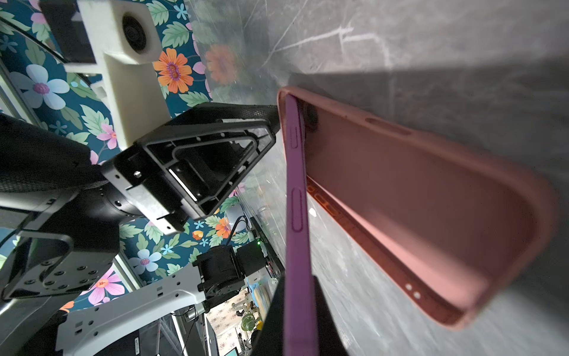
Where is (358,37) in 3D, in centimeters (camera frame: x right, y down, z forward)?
(2.7, -5.6, 8.8)

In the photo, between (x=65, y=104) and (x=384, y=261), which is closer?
(x=384, y=261)

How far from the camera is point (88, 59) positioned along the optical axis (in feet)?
0.409

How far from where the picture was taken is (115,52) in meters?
0.124

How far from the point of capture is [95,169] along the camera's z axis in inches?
6.64

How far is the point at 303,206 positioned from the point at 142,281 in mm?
867

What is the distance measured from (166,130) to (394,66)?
136 millimetres

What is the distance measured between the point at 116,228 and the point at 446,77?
27.9cm

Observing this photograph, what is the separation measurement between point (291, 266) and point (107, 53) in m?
0.163

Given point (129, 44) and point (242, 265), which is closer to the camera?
point (129, 44)

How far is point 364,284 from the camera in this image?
150mm

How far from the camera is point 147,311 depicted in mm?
329

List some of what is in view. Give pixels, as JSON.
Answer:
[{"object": "pink case", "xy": [415, 200]}, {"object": "phone", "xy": [295, 184]}]

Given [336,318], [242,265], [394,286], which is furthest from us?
[242,265]

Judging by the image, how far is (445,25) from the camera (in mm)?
60

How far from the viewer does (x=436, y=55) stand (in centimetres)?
6.5

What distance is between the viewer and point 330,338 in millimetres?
61

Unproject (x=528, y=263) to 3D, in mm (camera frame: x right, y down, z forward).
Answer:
(71, 27, 61)
